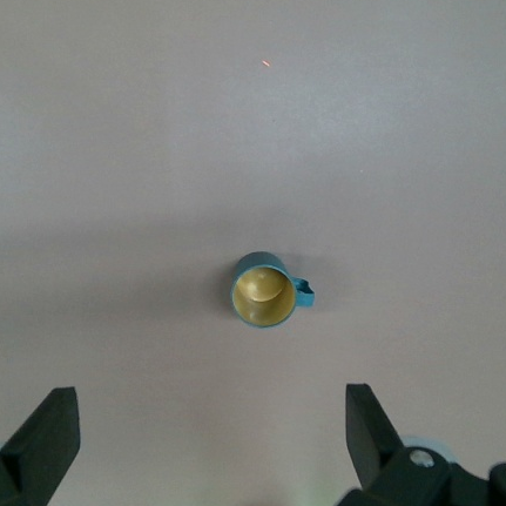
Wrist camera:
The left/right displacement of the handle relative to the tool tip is 3.8 inches to the right.
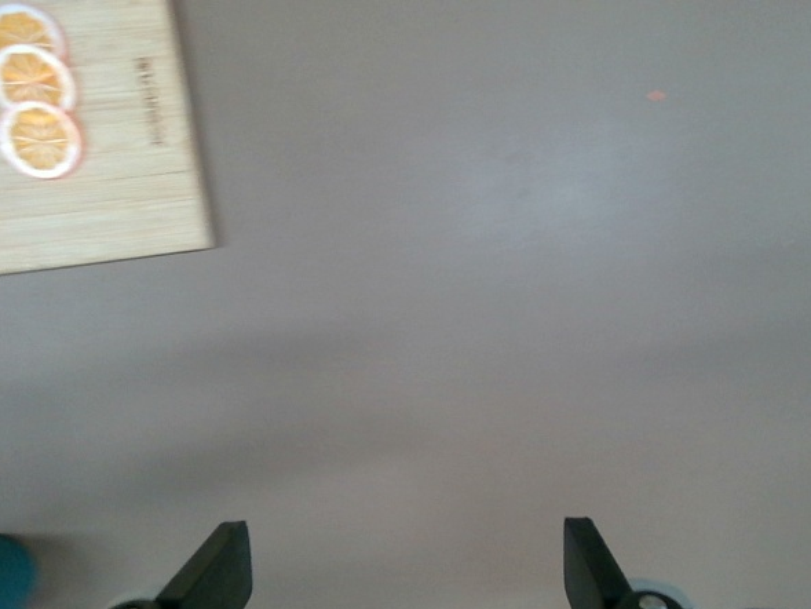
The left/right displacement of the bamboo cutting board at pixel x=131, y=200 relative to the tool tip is 9.6 inches to the left.
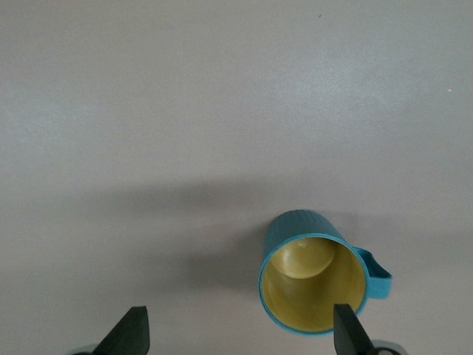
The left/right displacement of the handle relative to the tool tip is 4.0 inches to the right.
